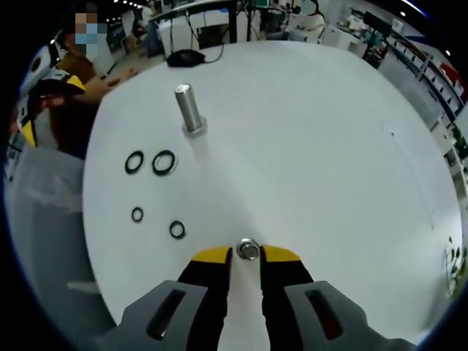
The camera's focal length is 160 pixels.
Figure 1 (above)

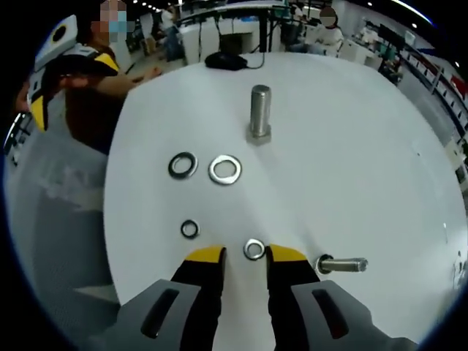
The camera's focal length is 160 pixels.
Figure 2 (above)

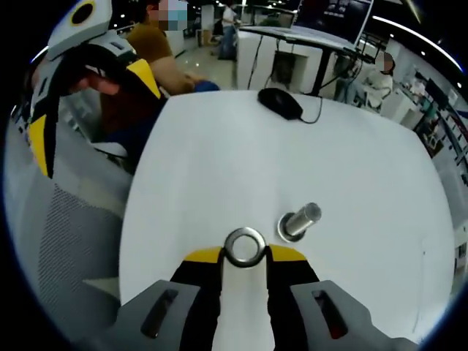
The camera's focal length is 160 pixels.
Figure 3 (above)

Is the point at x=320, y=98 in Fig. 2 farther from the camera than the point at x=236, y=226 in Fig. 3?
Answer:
yes
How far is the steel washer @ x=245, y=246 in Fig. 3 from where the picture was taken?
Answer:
166 mm
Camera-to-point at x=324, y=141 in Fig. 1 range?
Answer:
186 mm
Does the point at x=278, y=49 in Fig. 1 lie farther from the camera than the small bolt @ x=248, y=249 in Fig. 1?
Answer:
yes
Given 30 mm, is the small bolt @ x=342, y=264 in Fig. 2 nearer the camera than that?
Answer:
no
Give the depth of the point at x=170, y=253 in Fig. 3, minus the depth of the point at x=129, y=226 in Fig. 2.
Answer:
21 mm
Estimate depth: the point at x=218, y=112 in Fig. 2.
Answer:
211 mm
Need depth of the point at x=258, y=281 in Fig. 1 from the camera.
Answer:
122 mm
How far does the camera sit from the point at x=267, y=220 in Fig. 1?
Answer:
146 mm
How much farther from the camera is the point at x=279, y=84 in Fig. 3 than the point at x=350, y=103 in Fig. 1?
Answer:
1715 mm
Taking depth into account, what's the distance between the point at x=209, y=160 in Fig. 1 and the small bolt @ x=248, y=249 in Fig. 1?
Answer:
105 mm
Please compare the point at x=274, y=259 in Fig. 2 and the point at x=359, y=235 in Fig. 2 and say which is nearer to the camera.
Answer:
the point at x=274, y=259 in Fig. 2
